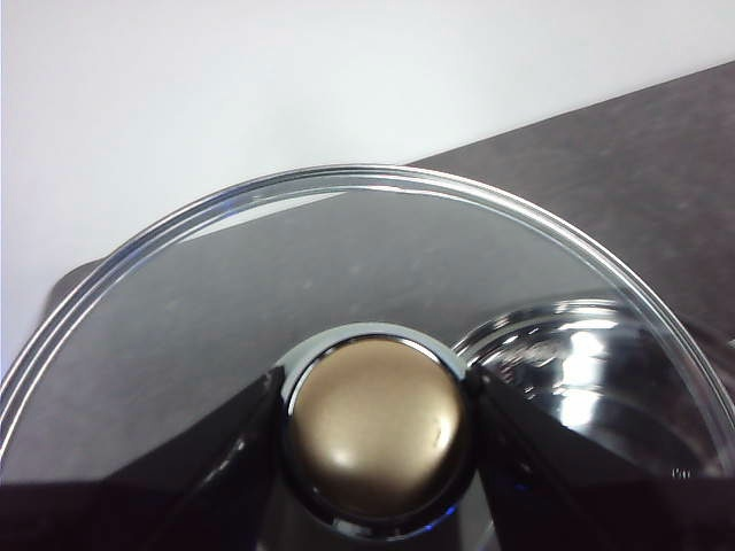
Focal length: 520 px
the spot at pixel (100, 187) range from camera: 28.6 in
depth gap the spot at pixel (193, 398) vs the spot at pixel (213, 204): 15.4 in
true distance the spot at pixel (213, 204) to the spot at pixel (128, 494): 5.0 in
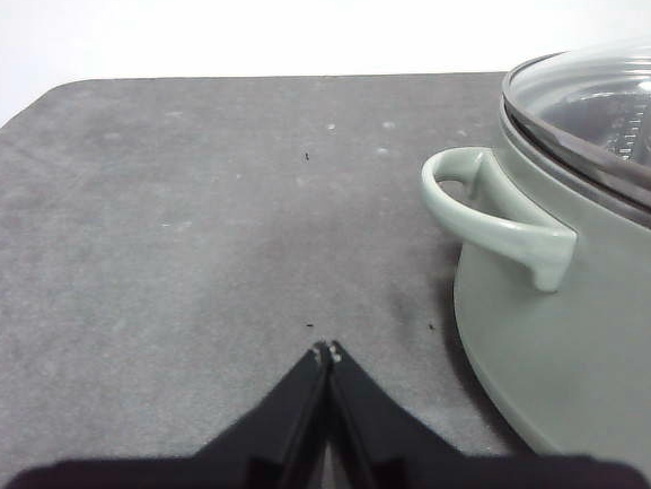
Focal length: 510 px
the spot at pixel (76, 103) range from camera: 25.5 in
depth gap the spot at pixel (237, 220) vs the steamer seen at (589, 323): 9.4 in
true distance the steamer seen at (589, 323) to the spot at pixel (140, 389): 8.5 in
